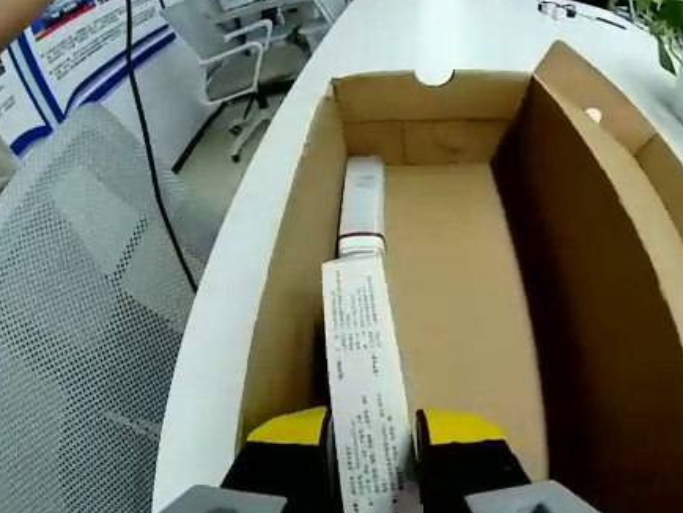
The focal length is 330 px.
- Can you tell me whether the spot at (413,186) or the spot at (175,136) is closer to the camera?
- the spot at (413,186)
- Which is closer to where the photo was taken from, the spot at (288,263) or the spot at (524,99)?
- the spot at (288,263)
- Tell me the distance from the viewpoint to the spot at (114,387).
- 8.6 inches
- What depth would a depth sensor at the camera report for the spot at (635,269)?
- 3.9 inches
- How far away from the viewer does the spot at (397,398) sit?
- 4.3 inches
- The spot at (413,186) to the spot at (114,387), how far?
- 12.0 inches
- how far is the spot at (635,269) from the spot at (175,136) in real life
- 86.0 inches
